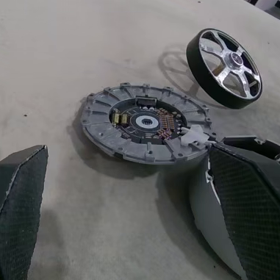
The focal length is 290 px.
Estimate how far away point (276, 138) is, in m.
0.262
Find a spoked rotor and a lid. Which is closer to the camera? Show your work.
Spoked rotor: at (225, 69), depth ≈ 26.7 cm
Lid: at (147, 122), depth ≈ 20.3 cm
Comparison: 20.3 < 26.7
Closer to the camera: lid
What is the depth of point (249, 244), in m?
0.077
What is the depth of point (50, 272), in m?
0.127
